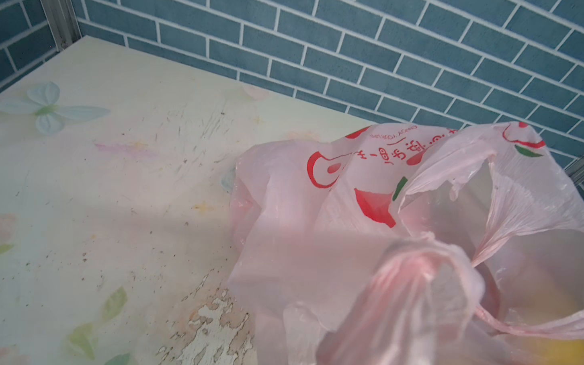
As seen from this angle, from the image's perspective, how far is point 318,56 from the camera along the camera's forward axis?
599 mm

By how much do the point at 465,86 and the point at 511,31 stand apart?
11.1 centimetres

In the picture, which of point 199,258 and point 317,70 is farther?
point 317,70

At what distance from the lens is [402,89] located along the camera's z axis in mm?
632

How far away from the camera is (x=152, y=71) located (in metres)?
0.534

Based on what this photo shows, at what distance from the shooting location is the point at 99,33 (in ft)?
1.944

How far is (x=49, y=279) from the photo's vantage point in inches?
9.90

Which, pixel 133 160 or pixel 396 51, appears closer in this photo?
pixel 133 160

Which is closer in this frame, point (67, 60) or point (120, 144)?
point (120, 144)

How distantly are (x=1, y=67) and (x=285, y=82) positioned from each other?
0.465 meters

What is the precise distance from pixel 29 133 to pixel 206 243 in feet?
0.868

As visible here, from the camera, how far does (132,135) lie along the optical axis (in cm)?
40.8

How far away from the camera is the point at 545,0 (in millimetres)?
518

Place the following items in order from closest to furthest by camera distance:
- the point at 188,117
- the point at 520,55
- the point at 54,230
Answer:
the point at 54,230 → the point at 188,117 → the point at 520,55

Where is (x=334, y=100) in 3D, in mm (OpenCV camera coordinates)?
(100, -174, 652)

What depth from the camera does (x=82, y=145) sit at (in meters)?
0.373

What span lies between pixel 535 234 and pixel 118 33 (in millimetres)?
729

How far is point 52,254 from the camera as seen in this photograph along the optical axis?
26.8 centimetres

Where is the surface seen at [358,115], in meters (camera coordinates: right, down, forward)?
(0.164, -0.149, 0.674)

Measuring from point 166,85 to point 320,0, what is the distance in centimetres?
31.5

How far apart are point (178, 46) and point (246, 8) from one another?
15.9 cm

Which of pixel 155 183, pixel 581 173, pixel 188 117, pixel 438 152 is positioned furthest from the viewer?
pixel 581 173

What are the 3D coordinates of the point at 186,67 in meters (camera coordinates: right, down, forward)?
(-0.205, -0.205, 0.574)
